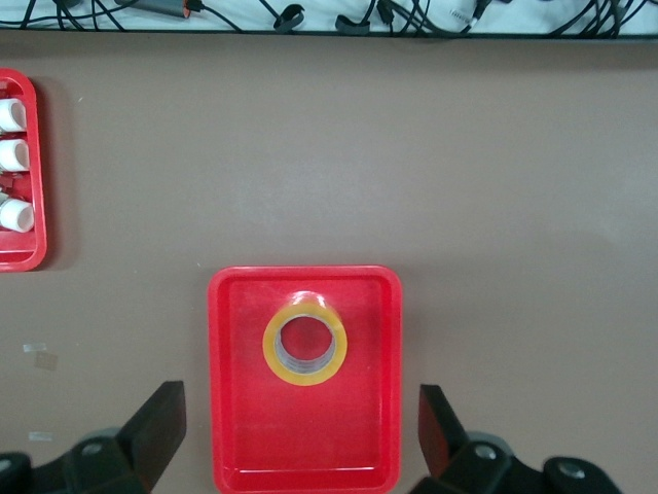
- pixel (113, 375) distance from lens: 0.57 m
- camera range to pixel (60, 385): 0.57 m
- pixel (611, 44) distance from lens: 0.57 m
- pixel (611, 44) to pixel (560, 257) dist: 0.31 m
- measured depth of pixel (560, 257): 0.58 m
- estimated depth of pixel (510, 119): 0.57 m
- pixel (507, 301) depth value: 0.58 m
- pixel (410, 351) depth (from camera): 0.58 m
